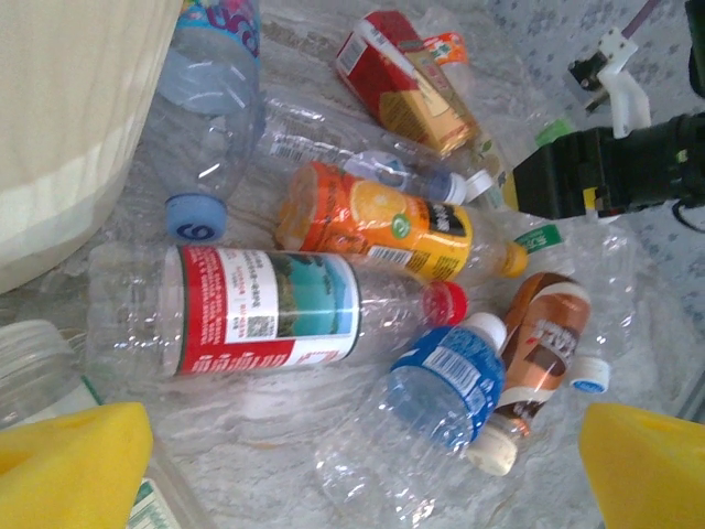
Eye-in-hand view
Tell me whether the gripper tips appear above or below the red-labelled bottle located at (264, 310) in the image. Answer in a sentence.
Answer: In the image, the gripper tips are below the red-labelled bottle located at (264, 310).
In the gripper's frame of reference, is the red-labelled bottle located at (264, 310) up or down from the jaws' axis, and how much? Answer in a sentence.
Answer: The TCP, moving up or down in the gripper's own frame to center on the red-labelled bottle located at (264, 310), needs to go 1.3 in down.
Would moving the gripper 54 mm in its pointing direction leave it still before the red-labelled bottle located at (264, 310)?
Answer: Yep
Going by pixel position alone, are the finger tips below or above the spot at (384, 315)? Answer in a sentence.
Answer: In the frame, the finger tips are below the spot at (384, 315).
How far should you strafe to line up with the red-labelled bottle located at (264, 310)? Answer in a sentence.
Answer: I need to move sideways to line up with the red-labelled bottle located at (264, 310), and the move is 1.8 in to the left.
